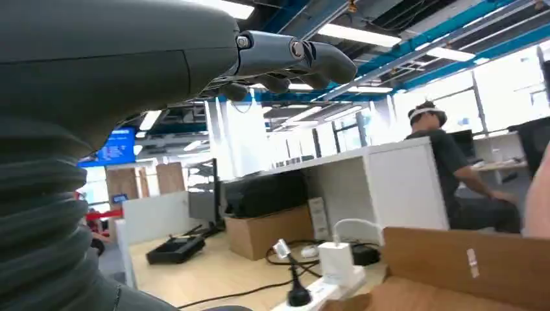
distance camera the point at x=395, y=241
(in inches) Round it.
13 in.
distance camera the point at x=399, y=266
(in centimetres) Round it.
33 cm.
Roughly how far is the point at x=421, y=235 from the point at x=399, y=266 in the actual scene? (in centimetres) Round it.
6 cm.
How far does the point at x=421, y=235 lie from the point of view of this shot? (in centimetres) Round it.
30 cm.
